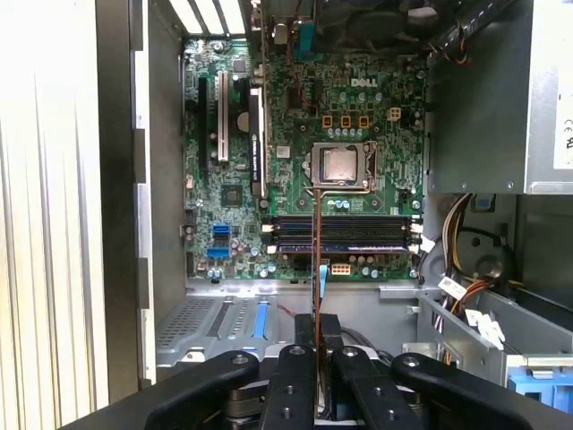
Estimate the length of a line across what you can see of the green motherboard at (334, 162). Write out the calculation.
Actual span ≈ 24.3 cm
Edge pixels: (185, 159), (422, 164)
Span in the image = sqrt((422 - 185)^2 + (164 - 159)^2) = 237 px
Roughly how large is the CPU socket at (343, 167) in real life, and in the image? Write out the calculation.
Actual span ≈ 6.9 cm
Edge pixels: (309, 167), (376, 167)
Span in the image = 376 - 309 = 67 px
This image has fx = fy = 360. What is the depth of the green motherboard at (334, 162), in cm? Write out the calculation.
Distance = focal length * actual span / span in the image = 360 * 24.3 / 237 = 36.9 cm
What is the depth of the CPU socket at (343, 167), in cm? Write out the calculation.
Distance = focal length * actual span / span in the image = 360 * 6.9 / 67 = 37.1 cm
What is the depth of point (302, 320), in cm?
15.9
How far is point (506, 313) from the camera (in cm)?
30.0
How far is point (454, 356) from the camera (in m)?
0.30
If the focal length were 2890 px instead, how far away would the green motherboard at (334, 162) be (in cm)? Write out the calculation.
Distance = focal length * actual span / span in the image = 2890 * 24.3 / 237 = 296.3 cm
